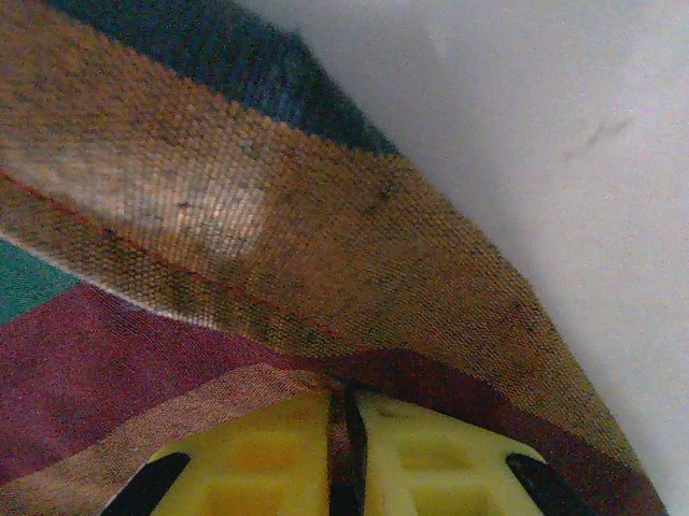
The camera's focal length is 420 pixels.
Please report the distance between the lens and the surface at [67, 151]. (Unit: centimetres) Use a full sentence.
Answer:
Seen from the camera, the surface at [67, 151] lies at a depth of 6.8 centimetres.
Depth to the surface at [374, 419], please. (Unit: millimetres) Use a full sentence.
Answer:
The depth of the surface at [374, 419] is 74 millimetres.
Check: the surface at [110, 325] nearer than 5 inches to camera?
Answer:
yep
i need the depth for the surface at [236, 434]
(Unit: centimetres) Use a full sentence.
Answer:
Relative to the camera, the surface at [236, 434] sits at a depth of 7.0 centimetres.
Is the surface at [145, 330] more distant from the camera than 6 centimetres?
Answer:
yep
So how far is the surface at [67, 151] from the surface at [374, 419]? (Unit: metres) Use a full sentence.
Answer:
distance from the surface at [67, 151] to the surface at [374, 419] is roughly 0.068 metres
